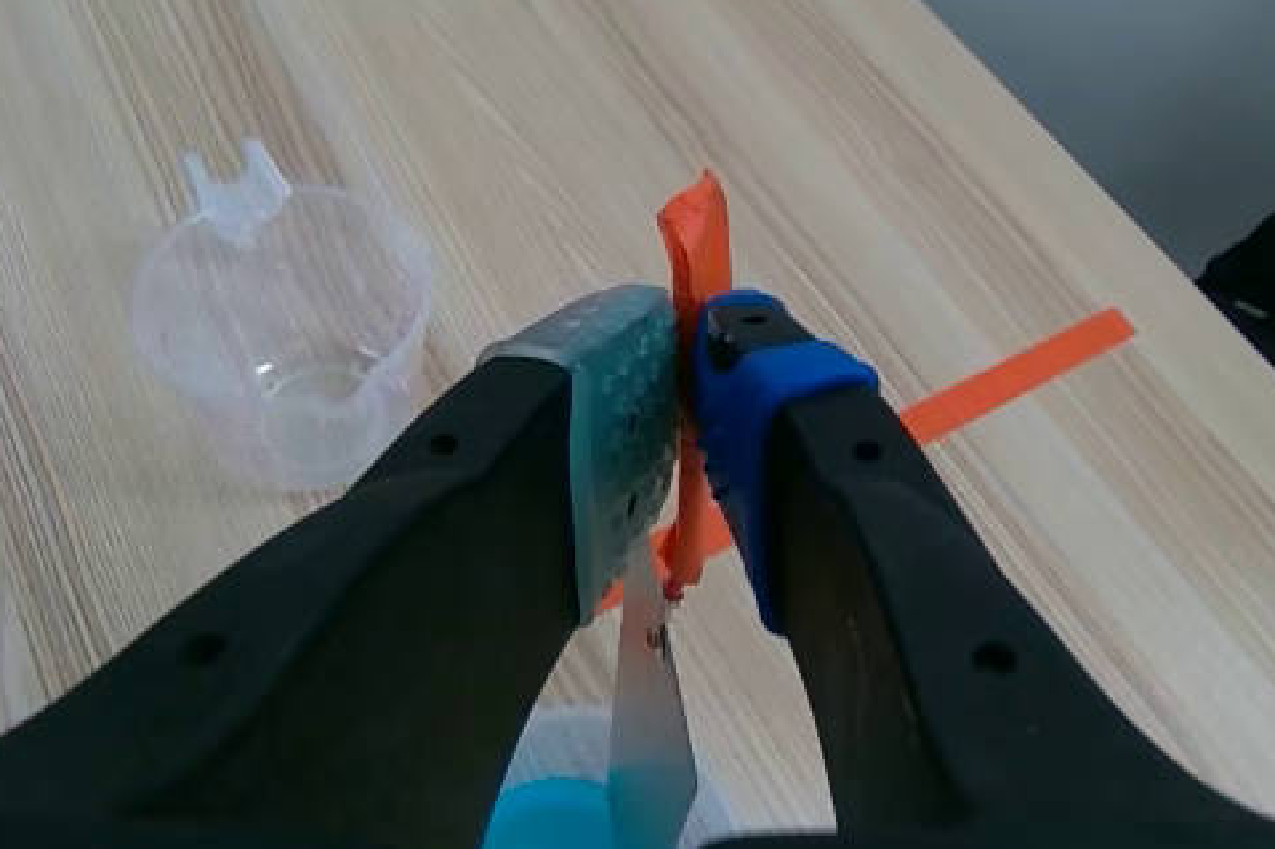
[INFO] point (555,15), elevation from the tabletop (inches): 0
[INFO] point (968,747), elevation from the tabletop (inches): 13
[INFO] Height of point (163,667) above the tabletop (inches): 13
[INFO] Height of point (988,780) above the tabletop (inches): 13
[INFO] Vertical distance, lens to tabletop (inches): 15
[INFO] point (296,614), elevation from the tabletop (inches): 13
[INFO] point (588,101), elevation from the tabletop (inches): 0
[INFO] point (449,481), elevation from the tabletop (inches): 12
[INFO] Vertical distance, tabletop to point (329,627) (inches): 13
